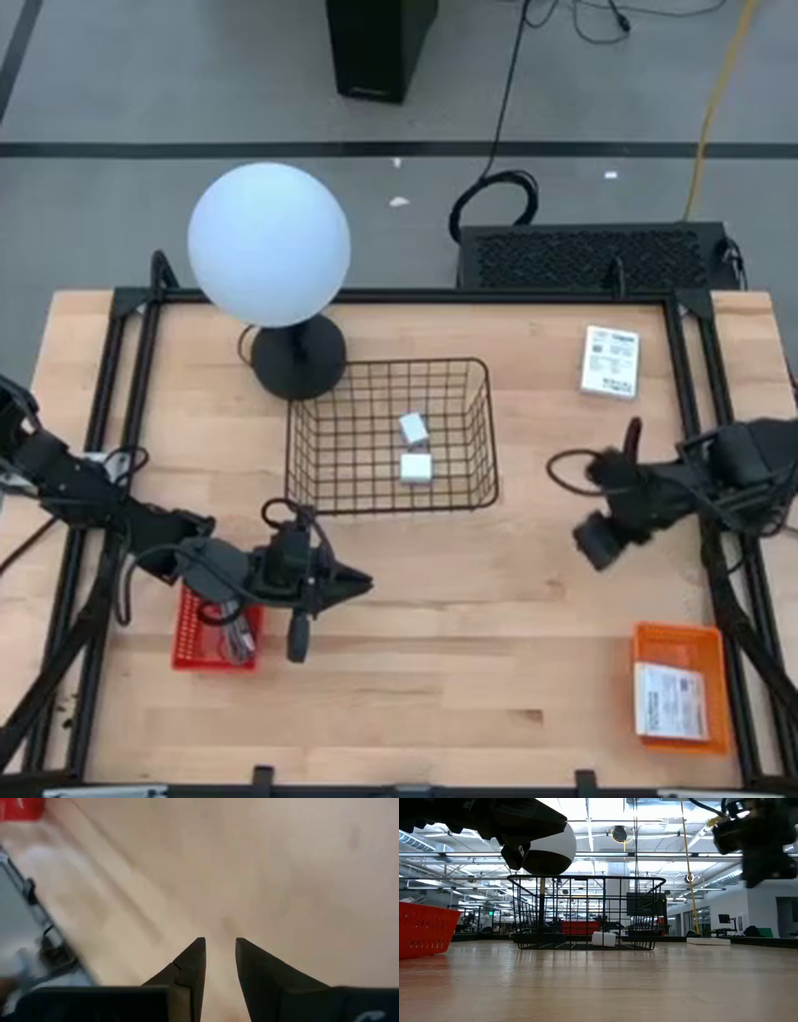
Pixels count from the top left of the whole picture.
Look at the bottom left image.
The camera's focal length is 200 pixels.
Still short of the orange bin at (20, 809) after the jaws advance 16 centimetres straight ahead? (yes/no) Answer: yes
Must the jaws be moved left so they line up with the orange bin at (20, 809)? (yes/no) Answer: yes
